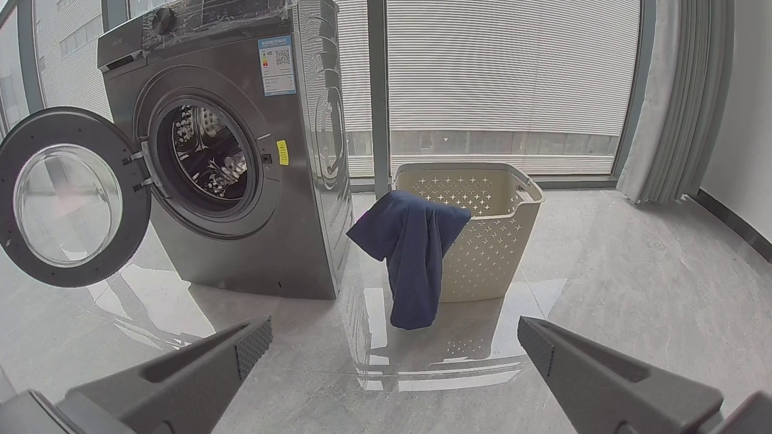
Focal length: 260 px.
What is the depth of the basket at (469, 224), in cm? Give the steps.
Physical span ≈ 41.3 cm
Edge pixels: (468, 163), (471, 300)
Span in the image = √((471 - 468)² + (300 - 163)²) = 137 px
Distance from the camera = focal length · physical span / span in the image = 260 · 41.3 / 137 = 78.4 cm
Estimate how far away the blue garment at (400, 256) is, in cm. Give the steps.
Physical span ≈ 21.9 cm
Edge pixels: (352, 240), (441, 271)
Span in the image = √((441 - 352)² + (271 - 240)²) = 94 px
Distance from the camera = focal length · physical span / span in the image = 260 · 21.9 / 94 = 60.6 cm
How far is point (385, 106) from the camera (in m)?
1.104
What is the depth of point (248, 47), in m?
0.429
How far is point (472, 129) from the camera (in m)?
1.284
